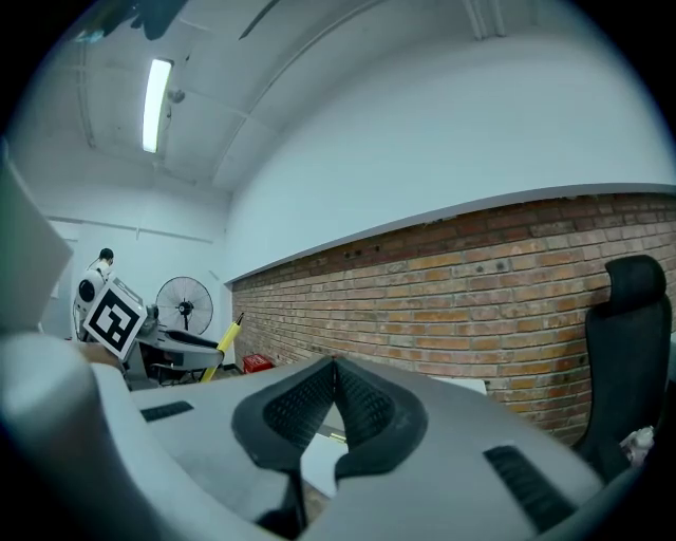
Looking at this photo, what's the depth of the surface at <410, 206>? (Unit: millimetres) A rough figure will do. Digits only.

567

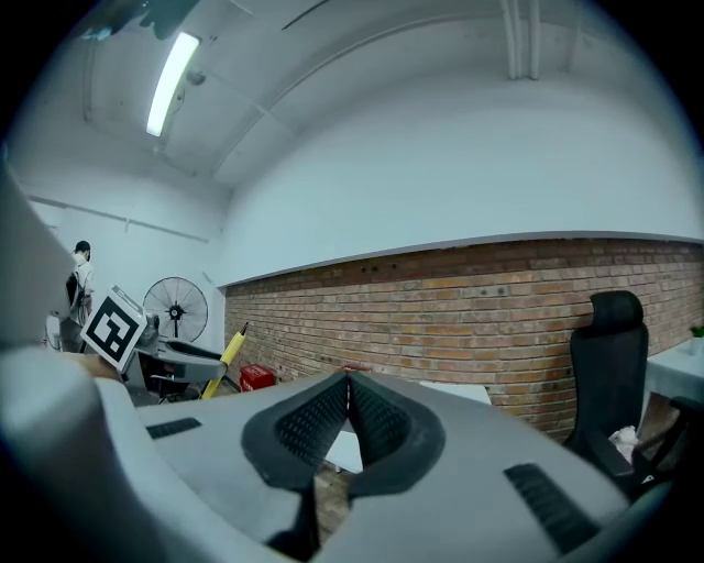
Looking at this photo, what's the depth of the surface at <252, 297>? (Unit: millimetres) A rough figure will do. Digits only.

1616

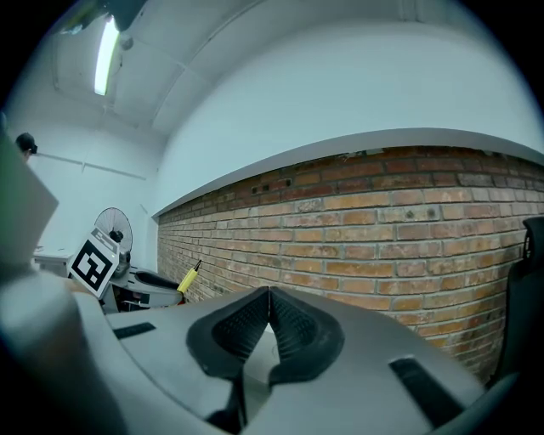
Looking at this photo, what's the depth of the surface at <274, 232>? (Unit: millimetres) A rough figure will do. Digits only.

549

